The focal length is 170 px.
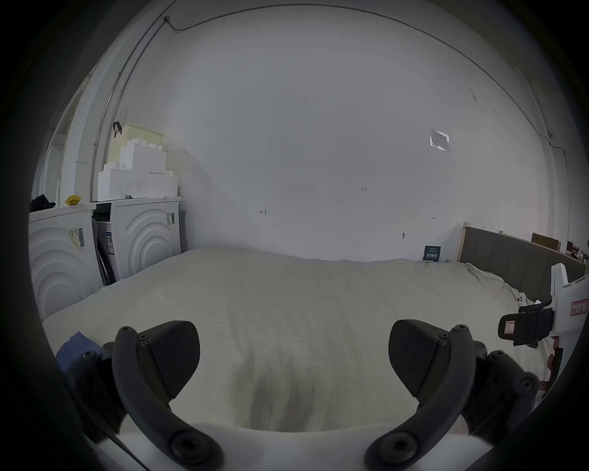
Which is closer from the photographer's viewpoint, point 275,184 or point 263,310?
point 263,310

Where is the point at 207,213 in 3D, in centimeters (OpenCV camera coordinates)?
(-61.9, -16.3, 113.3)

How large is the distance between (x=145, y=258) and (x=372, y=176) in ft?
4.747

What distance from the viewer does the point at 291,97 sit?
3.095 ft

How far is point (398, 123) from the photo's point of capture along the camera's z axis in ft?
3.039

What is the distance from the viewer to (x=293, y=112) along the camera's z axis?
38.08 inches

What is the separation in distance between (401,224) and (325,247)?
561 mm

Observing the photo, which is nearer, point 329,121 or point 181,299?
point 181,299

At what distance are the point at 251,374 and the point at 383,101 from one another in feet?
5.153

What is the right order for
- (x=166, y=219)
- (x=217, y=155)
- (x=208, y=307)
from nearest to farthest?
(x=208, y=307)
(x=166, y=219)
(x=217, y=155)

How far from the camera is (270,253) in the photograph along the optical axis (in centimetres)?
107.5

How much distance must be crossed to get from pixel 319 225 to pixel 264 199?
388mm

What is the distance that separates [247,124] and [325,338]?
4.104ft

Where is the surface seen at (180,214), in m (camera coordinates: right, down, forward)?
(-0.883, -0.167, 1.149)

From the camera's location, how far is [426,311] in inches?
18.18

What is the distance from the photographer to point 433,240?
105.7 centimetres

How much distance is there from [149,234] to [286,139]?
1.006 metres

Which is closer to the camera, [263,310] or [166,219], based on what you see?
[263,310]

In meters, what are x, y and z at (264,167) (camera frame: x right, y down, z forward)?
(-0.195, -0.438, 1.052)

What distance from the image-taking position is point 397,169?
0.993m

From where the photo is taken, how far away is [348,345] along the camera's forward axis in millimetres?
359

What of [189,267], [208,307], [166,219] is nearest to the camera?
[208,307]

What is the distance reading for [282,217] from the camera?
110.1 cm
